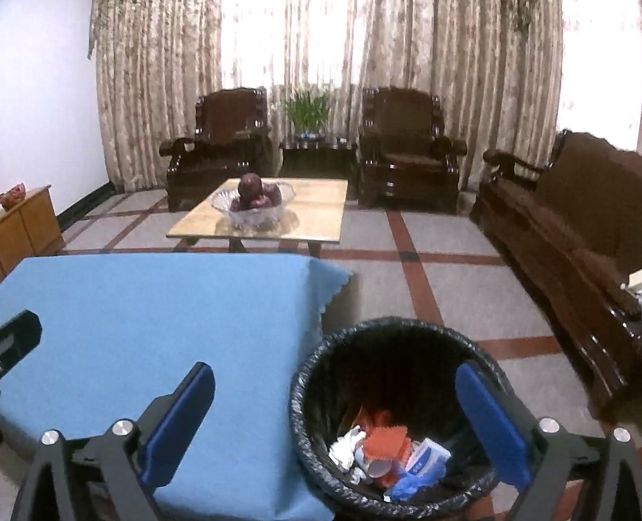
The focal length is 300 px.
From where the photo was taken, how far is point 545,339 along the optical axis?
1089mm

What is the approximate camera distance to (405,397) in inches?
20.86

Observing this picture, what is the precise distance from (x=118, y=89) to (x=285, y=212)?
3317 millimetres

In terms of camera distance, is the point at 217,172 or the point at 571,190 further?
the point at 217,172

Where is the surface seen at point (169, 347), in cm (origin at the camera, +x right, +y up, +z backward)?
(-28.2, -15.7, -48.9)

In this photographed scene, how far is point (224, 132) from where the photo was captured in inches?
102.99

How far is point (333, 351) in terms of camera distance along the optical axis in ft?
1.492

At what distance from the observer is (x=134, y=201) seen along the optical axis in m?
2.788

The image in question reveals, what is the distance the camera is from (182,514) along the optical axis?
0.810 feet

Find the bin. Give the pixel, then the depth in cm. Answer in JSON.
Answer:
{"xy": [306, 409], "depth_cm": 37.1}

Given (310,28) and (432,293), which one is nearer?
(432,293)

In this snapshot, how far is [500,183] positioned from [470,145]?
1.121m

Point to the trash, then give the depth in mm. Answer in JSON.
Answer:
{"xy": [384, 453], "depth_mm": 426}

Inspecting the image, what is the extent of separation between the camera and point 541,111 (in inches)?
81.20

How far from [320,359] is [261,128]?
2.599 meters

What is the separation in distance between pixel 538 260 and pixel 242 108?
105.77 inches

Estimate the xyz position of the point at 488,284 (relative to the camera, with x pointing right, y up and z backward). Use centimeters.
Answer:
(92.3, -12.2, -147.8)

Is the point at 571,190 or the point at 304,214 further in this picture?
the point at 571,190

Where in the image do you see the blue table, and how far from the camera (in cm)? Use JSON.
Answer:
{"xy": [139, 316], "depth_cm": 55.8}

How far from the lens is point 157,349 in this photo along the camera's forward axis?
1.585 feet
